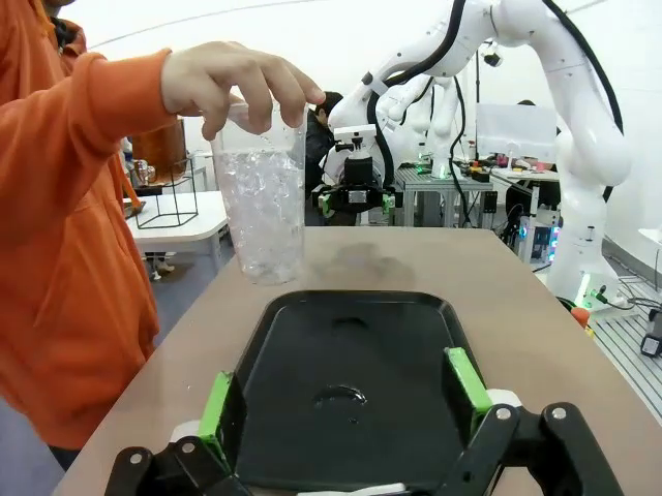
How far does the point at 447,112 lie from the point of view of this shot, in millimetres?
2229 millimetres
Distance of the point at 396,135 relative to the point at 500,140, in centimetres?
197.9 centimetres
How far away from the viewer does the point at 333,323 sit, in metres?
0.507 metres
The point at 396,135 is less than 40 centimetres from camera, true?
nope
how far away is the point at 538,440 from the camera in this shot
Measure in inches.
3.7 inches
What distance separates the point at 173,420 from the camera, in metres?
0.334 metres
